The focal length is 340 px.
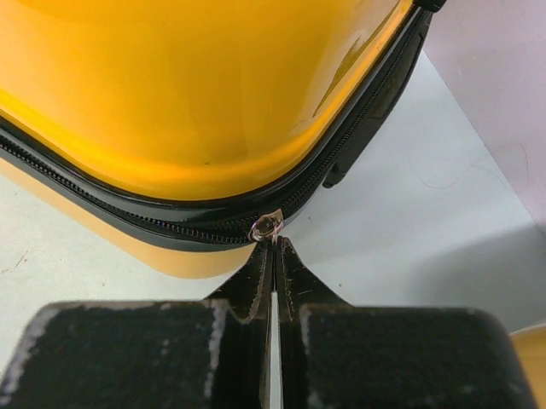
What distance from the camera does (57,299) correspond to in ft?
0.709

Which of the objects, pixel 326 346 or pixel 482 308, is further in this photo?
pixel 482 308

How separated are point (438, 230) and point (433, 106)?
158 millimetres

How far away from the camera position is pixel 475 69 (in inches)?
13.59

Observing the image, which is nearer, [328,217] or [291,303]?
[291,303]

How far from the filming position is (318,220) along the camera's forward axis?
283mm

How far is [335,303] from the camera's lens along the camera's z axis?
0.078 meters

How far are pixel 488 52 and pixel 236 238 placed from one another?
340mm

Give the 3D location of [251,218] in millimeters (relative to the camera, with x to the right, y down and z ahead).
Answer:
(-10, 6, 141)

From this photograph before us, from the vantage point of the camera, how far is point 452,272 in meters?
0.292

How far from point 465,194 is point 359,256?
0.147 meters

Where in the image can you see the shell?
(213, 84)

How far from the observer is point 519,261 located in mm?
315

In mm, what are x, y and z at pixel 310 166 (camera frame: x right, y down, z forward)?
(16, -17, 150)

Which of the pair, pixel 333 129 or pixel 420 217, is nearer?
pixel 333 129

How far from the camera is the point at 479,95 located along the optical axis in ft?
1.139

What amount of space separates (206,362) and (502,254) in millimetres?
360

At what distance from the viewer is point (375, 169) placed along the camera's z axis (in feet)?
1.054
